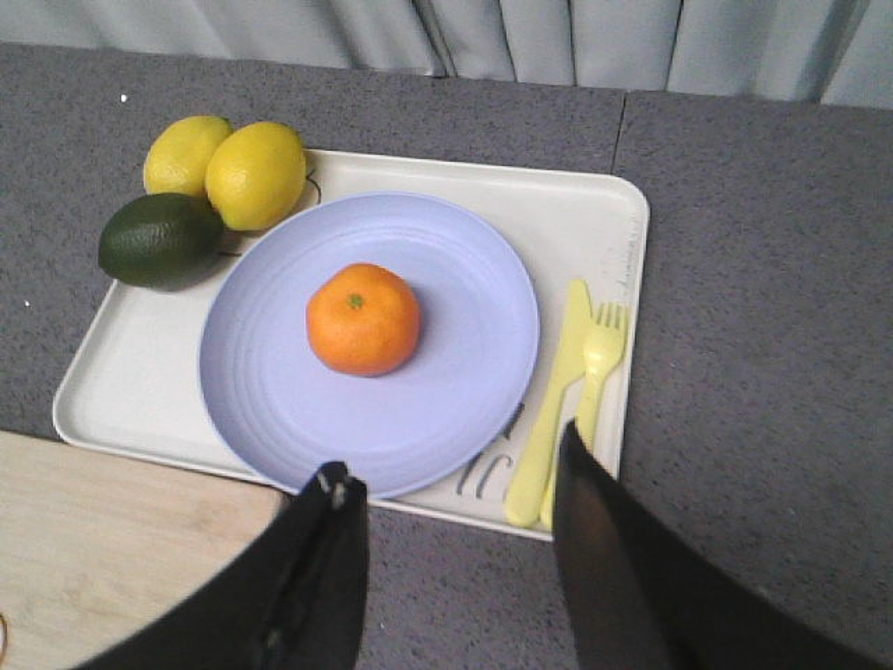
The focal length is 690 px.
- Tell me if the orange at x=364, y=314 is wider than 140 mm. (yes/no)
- no
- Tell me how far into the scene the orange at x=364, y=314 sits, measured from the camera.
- 412 mm
